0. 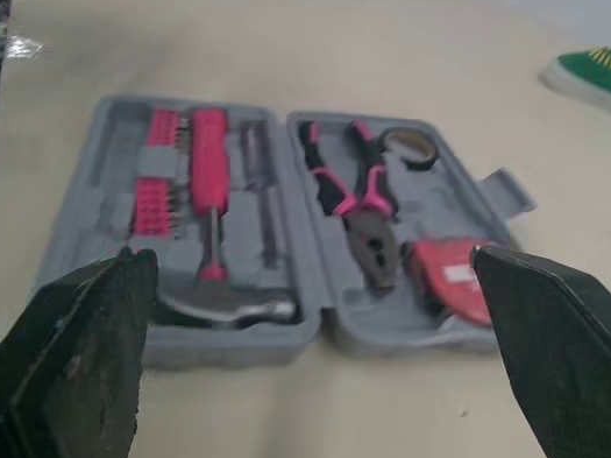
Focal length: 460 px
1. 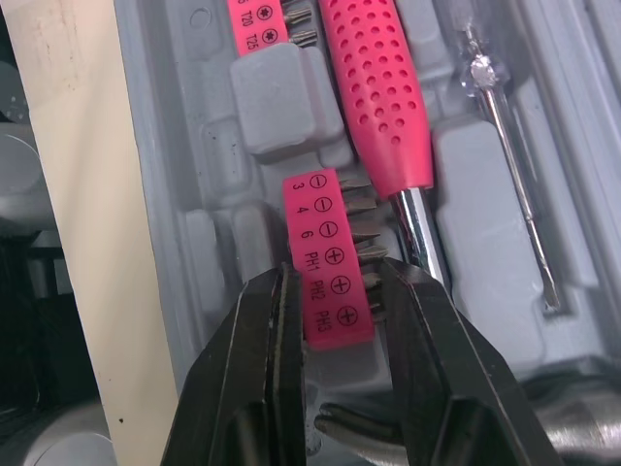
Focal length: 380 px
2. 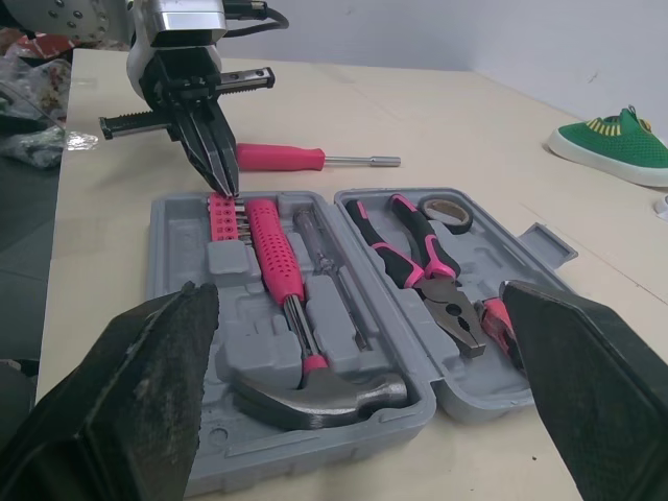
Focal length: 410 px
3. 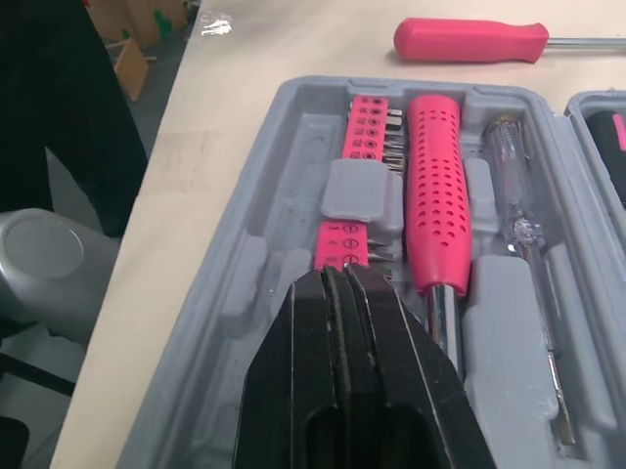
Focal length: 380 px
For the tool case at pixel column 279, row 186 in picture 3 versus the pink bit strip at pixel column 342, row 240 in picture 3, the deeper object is the tool case.
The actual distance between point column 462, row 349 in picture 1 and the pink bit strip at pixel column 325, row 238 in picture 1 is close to 4.4 centimetres.
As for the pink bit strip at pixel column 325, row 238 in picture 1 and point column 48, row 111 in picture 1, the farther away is point column 48, row 111 in picture 1.
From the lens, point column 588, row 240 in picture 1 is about 9.4 centimetres away.
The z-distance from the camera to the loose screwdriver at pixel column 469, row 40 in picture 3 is 23.0 centimetres.
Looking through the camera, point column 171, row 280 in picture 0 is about 20.7 centimetres away.
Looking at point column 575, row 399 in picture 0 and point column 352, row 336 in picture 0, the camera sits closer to point column 575, row 399 in picture 0.
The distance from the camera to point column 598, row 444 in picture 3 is 9.1 centimetres.
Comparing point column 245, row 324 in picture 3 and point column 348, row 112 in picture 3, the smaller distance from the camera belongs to point column 245, row 324 in picture 3.
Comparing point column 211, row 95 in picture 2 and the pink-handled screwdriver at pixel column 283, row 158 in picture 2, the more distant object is the pink-handled screwdriver at pixel column 283, row 158 in picture 2.
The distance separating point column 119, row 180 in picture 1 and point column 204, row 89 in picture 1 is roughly 4.7 centimetres.
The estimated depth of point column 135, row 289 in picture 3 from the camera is 14.2 centimetres.
